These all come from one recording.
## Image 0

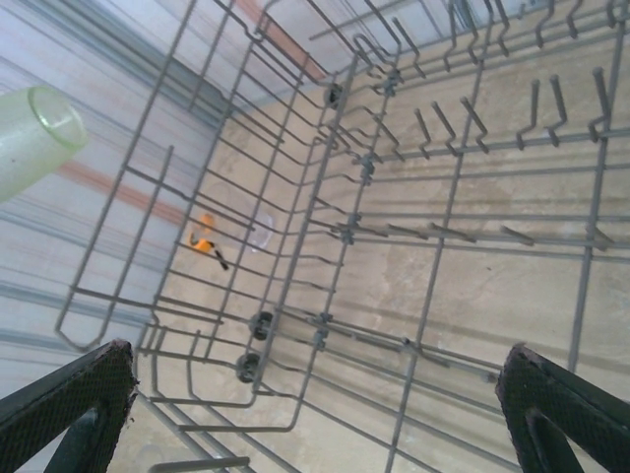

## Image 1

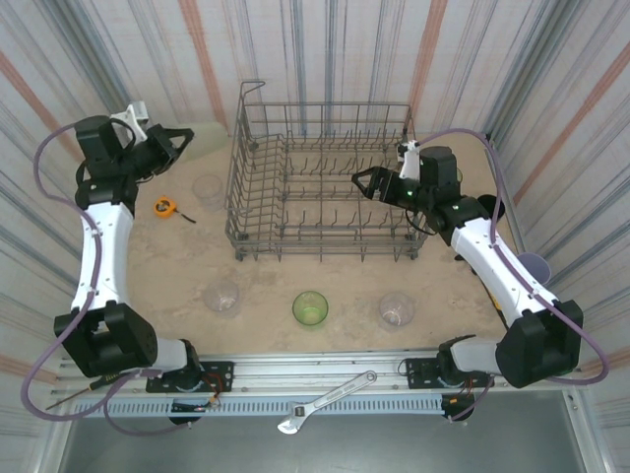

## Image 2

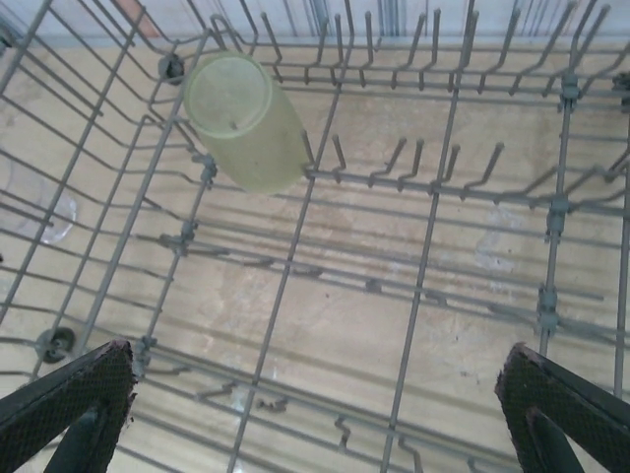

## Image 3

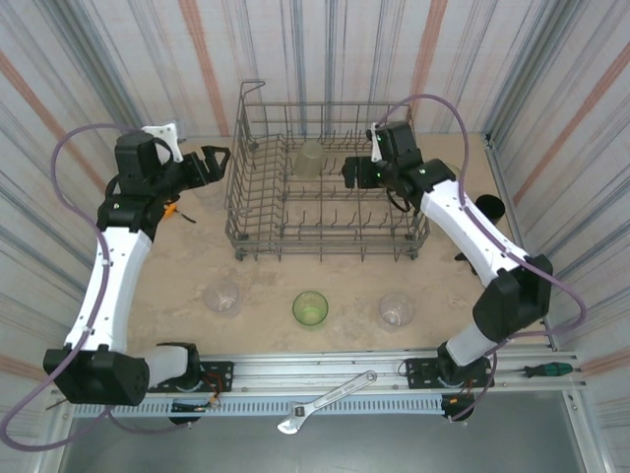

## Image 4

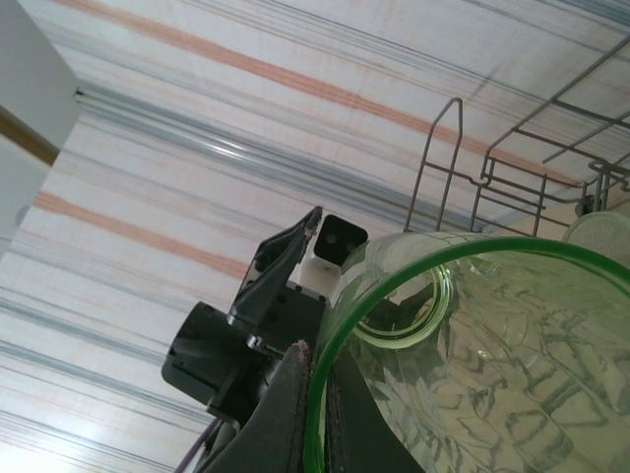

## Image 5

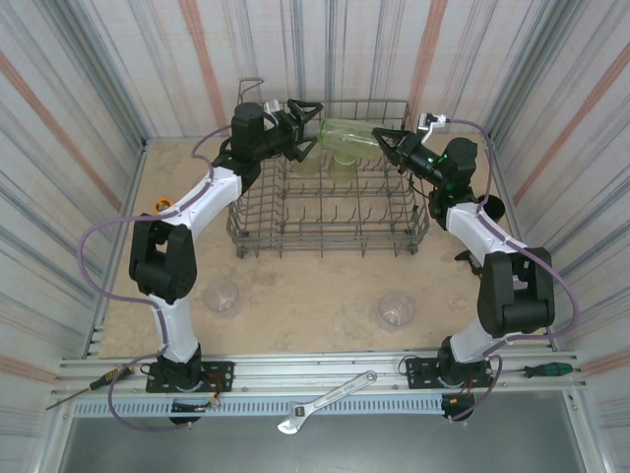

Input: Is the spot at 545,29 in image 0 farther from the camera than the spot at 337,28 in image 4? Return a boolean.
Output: false
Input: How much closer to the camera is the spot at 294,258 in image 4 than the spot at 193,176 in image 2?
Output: 7.5 in
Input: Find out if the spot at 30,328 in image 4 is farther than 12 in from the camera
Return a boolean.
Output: true
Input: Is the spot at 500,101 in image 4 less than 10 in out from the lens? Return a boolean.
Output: false
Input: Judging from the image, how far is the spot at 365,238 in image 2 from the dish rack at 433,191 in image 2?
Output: 2.9 in
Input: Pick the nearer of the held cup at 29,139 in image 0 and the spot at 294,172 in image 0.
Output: the held cup at 29,139 in image 0
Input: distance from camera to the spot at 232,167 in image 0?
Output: 28.9 in
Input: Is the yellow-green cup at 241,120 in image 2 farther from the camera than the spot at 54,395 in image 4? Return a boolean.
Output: false
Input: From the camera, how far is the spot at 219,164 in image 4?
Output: 34.7 in
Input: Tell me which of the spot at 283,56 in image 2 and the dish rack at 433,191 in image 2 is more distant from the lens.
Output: the spot at 283,56 in image 2
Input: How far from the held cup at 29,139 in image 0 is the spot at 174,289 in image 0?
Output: 17.3 in
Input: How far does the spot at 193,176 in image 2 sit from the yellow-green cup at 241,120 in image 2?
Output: 8.2 in
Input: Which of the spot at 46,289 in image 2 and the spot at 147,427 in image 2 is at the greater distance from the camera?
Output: the spot at 46,289 in image 2
